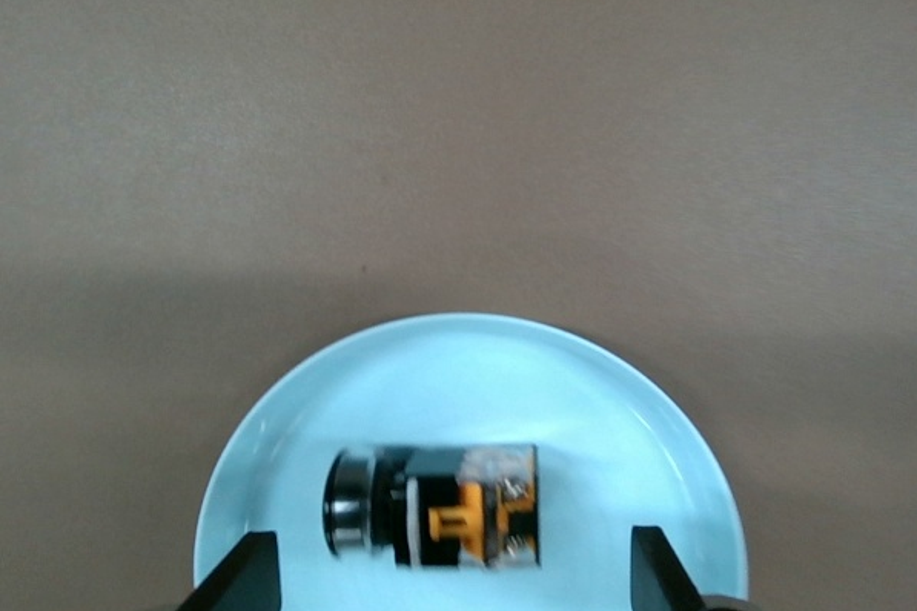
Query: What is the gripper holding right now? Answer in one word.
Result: Nothing
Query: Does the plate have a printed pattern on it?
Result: No, the visible part of the plate is plain light blue with a smooth, slightly shiny surface.
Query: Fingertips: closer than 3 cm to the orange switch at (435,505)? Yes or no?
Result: Yes
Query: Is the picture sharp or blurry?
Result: It is somewhat blurry, with soft, smeared edges on the object on the plate.
